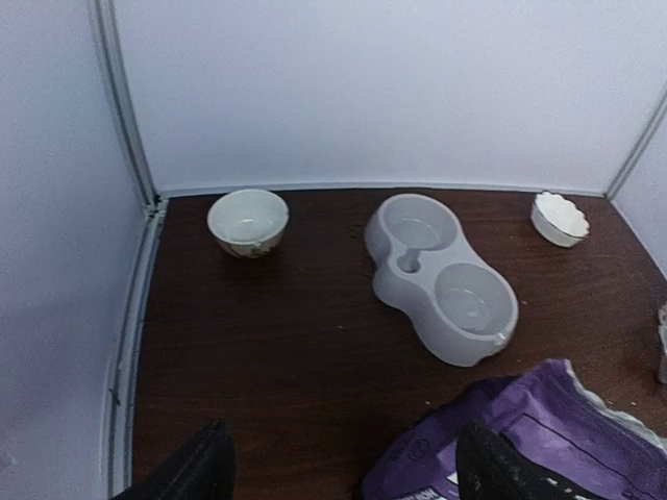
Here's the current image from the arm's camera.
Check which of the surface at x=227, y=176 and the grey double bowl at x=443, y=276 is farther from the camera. surface at x=227, y=176
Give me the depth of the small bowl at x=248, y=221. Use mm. 535
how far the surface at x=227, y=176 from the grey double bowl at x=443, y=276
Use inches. 16.8
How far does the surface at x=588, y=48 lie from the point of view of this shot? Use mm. 496
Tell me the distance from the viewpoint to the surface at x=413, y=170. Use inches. 27.1
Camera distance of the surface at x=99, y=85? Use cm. 39.3
